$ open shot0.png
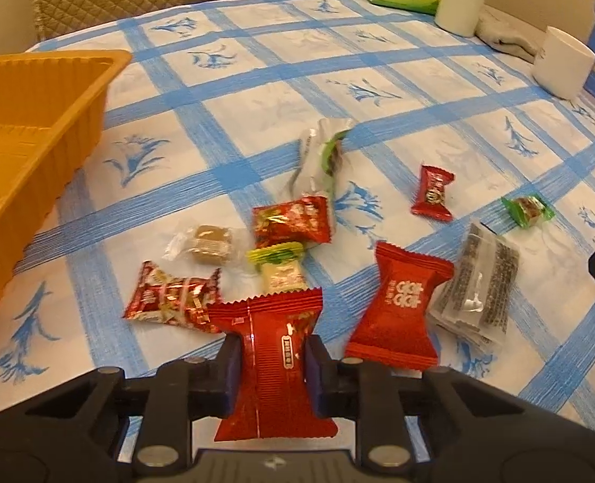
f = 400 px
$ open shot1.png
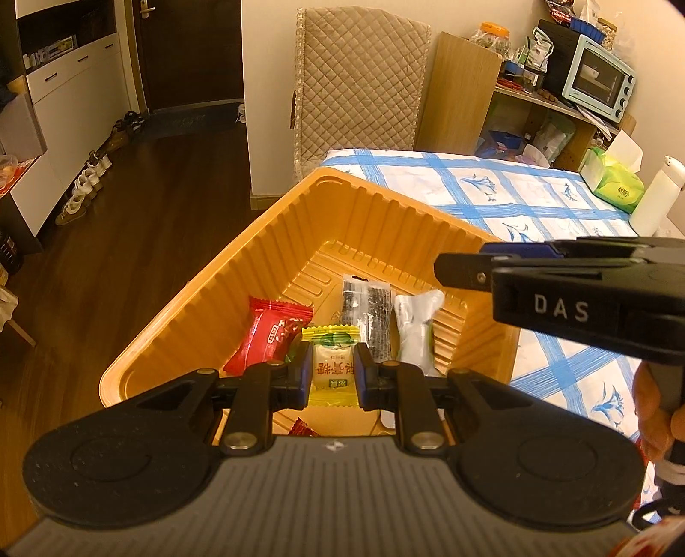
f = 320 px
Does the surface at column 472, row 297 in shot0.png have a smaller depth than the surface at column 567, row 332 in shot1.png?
No.
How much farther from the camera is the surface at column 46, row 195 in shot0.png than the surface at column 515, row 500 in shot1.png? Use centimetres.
18.4 centimeters.
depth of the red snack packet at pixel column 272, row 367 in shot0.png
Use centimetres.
14.4 centimeters.
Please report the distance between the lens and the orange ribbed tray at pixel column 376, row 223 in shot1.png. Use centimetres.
29.5 centimeters.
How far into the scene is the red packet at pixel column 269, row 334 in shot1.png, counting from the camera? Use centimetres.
21.7 centimeters.
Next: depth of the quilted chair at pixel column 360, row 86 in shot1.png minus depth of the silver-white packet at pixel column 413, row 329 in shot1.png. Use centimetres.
66.3 centimeters.
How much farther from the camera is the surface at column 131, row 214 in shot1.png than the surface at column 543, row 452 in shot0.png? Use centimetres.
139.1 centimeters.
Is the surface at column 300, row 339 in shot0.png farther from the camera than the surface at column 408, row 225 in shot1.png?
No.
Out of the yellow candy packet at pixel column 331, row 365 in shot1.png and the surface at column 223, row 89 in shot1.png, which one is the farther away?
The surface at column 223, row 89 in shot1.png.
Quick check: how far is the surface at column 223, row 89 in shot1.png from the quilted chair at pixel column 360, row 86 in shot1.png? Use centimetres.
200.0 centimeters.
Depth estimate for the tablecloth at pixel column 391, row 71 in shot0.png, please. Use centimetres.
40.4 centimeters.
